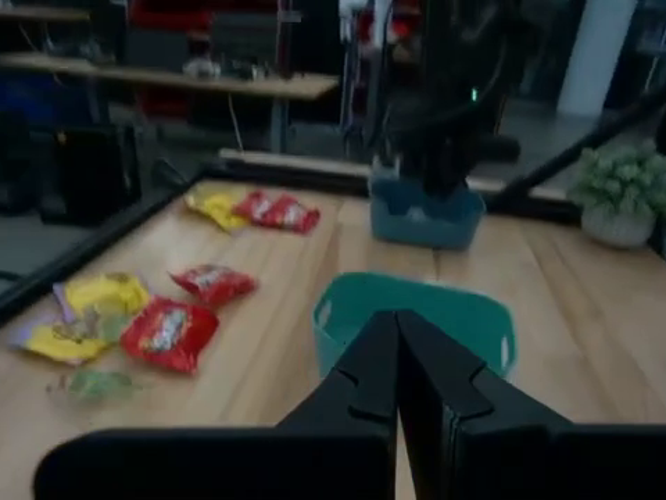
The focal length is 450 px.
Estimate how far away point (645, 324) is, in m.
0.482
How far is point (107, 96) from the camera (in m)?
3.049
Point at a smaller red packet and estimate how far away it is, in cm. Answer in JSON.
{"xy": [165, 339], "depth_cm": 36.7}
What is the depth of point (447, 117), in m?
0.486
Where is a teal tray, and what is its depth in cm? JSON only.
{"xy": [473, 318], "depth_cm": 39.3}
